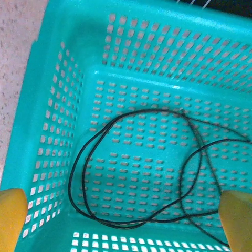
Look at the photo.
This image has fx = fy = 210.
Along the tool's pointing axis, how far past the tip is the basket at <56, 131>? Answer in a sentence.

The approach-axis offset between the TCP and the basket at <56, 131> is 4.1 in.

If I wanted my jaws lined up with the basket at <56, 131>, how far would I slide sideways? Answer in a sentence.

Taken left-right from the claw, the basket at <56, 131> is located 2.5 in to the left.

